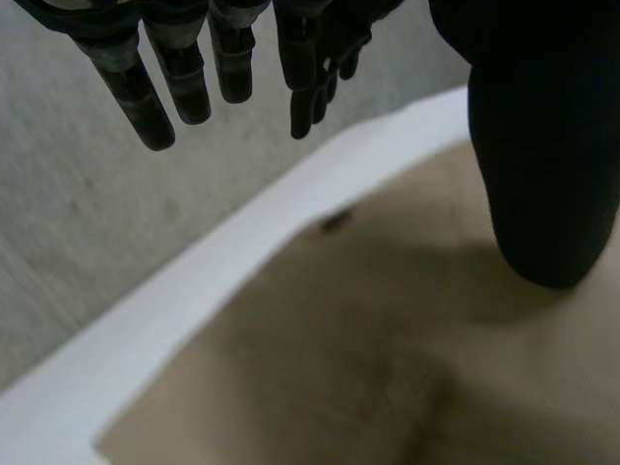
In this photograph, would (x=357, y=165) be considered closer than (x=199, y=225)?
Yes

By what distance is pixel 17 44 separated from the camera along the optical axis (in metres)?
0.51

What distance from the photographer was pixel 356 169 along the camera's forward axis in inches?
21.47

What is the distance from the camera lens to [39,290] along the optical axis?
1.701 ft

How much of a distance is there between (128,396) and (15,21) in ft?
1.68

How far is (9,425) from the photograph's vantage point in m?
0.39

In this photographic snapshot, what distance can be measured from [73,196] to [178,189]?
0.504ft

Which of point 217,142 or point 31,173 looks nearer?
point 31,173

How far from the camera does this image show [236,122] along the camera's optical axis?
0.71 metres

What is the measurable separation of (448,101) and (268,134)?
13.07 inches

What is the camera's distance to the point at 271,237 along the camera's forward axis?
1.588ft

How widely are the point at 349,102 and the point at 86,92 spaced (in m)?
0.55

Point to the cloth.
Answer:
(388, 371)

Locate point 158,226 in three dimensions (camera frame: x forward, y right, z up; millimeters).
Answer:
(619, -243, 9)

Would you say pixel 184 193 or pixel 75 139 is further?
pixel 184 193

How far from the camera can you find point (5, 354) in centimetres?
49.4

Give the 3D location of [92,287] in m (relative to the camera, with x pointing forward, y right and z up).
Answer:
(0.557, -0.317, -0.080)

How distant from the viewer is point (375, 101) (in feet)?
3.12
